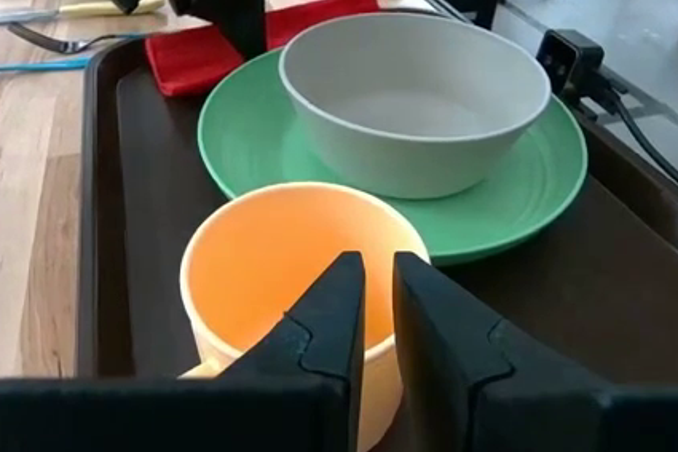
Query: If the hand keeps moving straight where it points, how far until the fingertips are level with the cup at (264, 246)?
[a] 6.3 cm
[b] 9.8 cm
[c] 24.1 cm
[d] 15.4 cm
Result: b
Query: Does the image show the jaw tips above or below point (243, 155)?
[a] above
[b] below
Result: b
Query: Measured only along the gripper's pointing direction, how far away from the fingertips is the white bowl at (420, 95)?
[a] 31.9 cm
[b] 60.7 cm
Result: a
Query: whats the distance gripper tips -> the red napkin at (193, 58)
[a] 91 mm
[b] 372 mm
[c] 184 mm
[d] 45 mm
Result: b
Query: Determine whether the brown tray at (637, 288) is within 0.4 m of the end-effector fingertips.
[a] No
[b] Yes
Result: b
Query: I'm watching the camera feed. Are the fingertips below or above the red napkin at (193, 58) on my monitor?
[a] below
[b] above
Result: a
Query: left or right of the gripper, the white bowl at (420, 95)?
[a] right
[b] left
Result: a
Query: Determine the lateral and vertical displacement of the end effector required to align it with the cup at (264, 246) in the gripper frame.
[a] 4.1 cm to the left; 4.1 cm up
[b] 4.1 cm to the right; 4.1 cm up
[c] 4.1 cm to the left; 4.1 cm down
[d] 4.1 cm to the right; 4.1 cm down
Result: c
